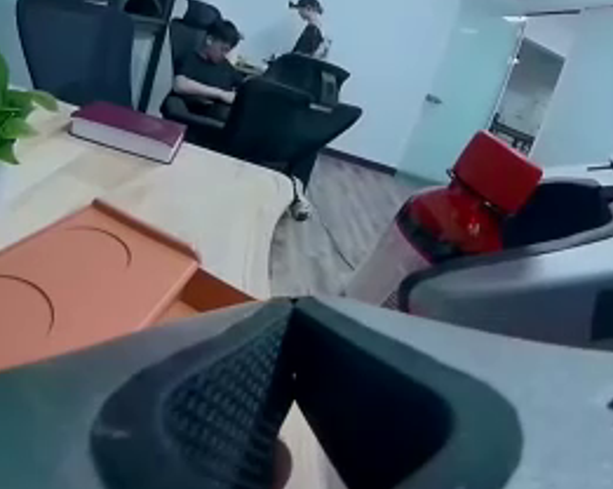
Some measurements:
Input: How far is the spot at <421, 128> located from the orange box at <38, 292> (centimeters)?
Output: 398.9
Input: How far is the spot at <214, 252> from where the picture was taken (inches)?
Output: 19.8
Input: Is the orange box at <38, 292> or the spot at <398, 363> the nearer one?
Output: spot at <398, 363>
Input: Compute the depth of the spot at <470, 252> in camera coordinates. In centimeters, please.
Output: 12.9
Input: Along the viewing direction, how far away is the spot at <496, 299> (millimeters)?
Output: 104
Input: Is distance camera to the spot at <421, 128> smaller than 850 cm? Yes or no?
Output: yes
